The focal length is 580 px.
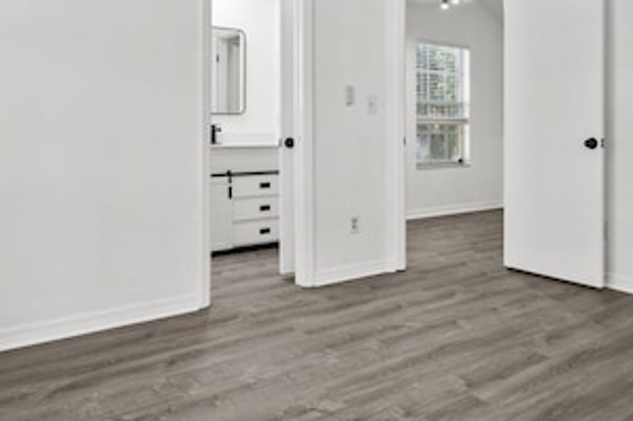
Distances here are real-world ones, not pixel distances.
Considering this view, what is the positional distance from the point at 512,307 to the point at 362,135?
1.58 m

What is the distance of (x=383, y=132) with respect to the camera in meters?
4.22

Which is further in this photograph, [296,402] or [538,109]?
[538,109]

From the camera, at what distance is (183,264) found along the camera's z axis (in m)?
3.57

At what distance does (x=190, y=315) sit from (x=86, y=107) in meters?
1.28

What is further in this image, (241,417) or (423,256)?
(423,256)

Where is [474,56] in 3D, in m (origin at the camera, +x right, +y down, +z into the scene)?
(2.11, -2.03, 7.22)

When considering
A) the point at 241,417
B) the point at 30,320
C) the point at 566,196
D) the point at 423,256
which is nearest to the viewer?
the point at 241,417

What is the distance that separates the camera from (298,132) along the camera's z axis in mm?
3978

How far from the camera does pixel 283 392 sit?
2525 millimetres

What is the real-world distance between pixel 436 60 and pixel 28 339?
544cm

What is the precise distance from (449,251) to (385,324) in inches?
76.7

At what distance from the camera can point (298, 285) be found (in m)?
4.06

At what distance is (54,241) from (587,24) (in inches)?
134

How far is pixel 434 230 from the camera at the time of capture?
6.09 m

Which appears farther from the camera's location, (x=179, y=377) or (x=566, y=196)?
(x=566, y=196)

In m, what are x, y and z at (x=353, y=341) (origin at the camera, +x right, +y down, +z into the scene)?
(0.21, 0.64, 3.03)

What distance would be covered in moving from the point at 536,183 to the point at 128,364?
284 cm

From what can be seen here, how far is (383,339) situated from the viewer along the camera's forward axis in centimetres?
303

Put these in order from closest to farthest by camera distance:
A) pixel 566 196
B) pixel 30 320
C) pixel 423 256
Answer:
pixel 30 320, pixel 566 196, pixel 423 256

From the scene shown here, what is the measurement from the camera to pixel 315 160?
3.99 meters

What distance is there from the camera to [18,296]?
3152mm

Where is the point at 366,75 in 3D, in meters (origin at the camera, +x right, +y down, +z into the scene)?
(0.38, -0.99, 4.11)
